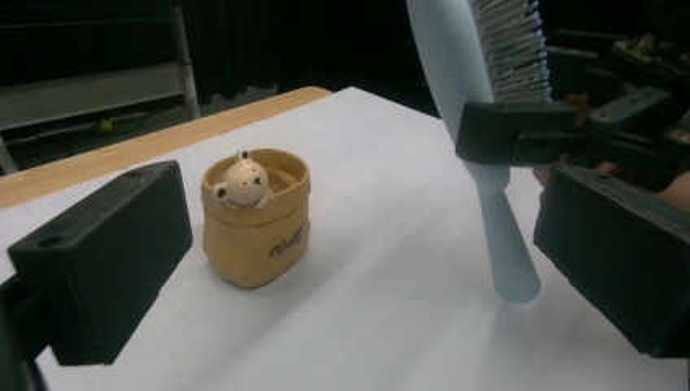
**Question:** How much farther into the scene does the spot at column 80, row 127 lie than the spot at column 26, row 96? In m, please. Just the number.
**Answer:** 0.43

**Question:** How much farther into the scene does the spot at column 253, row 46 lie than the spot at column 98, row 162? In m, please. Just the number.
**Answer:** 1.90

